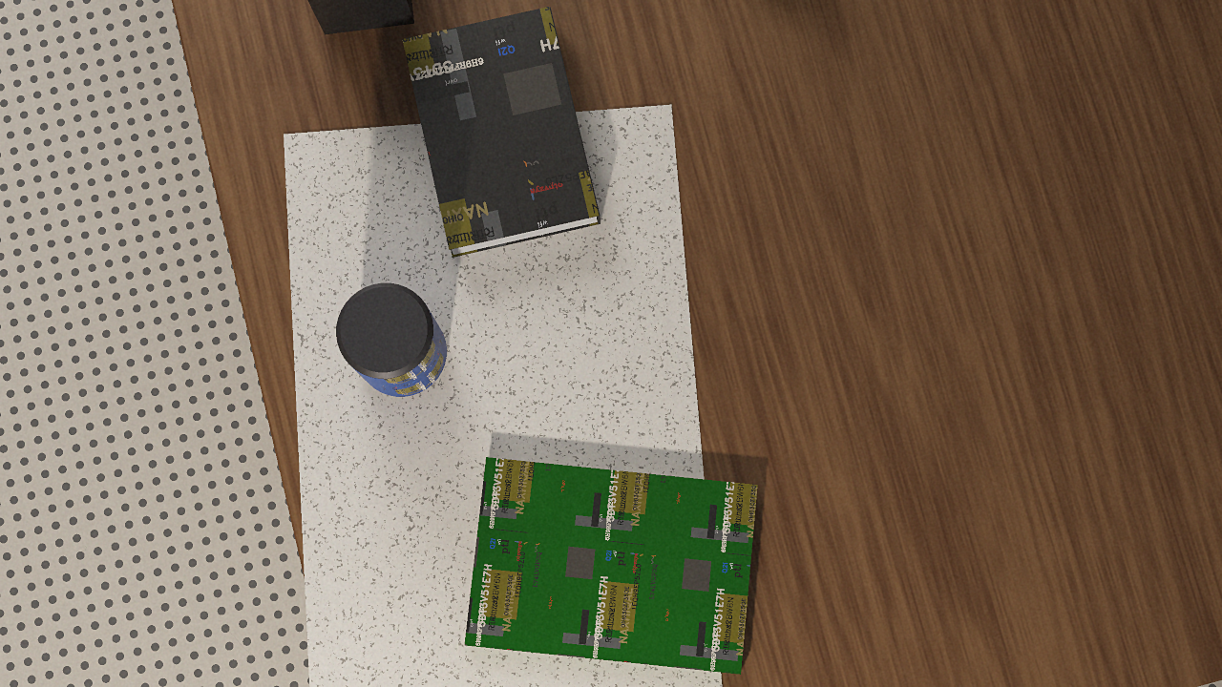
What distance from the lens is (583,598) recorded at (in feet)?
4.38

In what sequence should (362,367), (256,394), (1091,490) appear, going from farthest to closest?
(256,394) → (1091,490) → (362,367)

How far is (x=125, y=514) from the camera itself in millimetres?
2001

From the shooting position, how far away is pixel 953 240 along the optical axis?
4.580 feet

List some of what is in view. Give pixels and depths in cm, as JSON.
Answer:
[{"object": "book", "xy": [501, 132], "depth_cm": 138.2}]

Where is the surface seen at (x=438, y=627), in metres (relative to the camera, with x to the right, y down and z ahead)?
(-0.138, 0.227, 1.344)

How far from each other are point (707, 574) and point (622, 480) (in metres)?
0.10

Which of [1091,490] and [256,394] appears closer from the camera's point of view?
[1091,490]

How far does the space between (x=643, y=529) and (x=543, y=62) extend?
1.287 feet

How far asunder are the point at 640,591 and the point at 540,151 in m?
0.37

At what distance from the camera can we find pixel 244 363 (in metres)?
2.03

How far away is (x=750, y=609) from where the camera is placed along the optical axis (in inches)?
53.02

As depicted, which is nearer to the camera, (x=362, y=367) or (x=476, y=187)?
(x=362, y=367)

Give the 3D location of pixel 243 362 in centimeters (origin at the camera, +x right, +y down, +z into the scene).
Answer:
(-44.3, 2.2, 203.1)

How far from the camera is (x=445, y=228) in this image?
4.490ft

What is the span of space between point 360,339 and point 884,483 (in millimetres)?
437

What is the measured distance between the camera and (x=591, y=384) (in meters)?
1.38

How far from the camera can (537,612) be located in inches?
52.54
